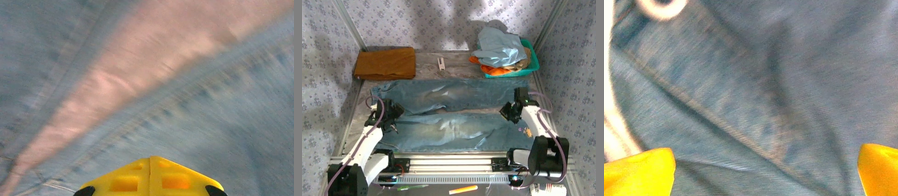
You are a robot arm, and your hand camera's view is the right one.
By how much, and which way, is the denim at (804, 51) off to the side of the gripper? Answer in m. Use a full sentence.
To be in line with the denim at (804, 51), the fingertips should slide 0.031 m to the right.
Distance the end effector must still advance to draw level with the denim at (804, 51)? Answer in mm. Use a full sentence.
In the pointing direction, the distance still to close between the jaws and the denim at (804, 51) is 96 mm.
